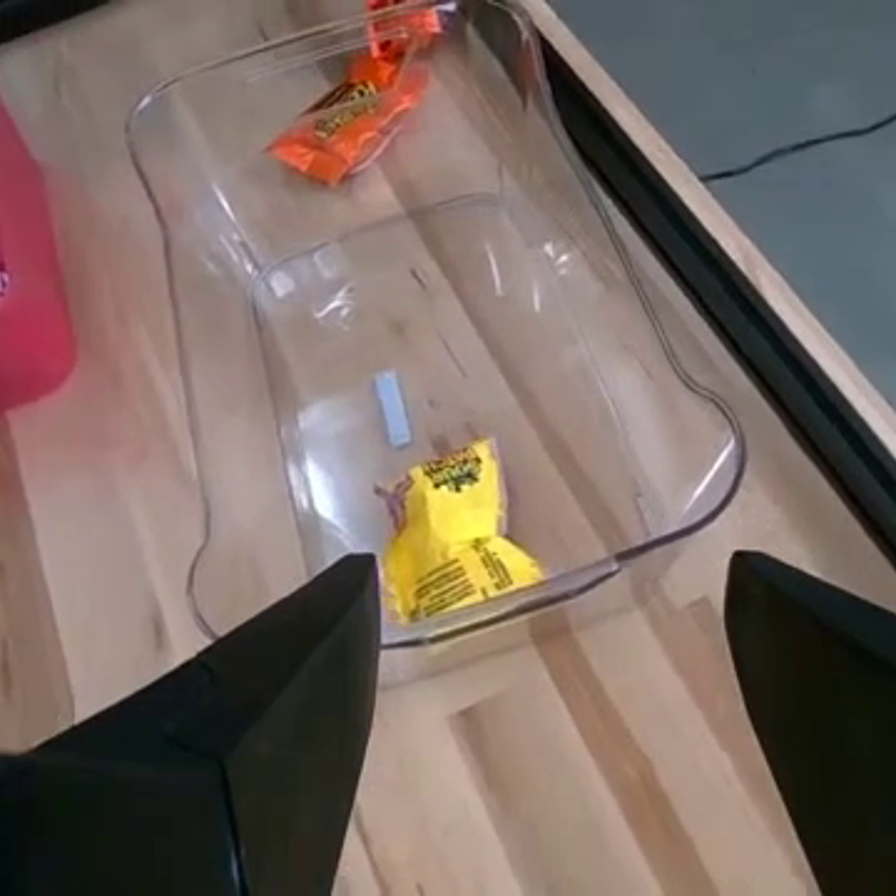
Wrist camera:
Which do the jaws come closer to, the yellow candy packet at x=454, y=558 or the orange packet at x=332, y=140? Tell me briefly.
The closer one is the yellow candy packet.
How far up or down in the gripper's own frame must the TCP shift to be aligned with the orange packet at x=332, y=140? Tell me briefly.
Go 5.8 cm up.
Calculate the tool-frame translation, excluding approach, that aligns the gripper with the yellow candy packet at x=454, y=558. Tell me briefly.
Shift 2.4 cm to the left and 9.3 cm down.
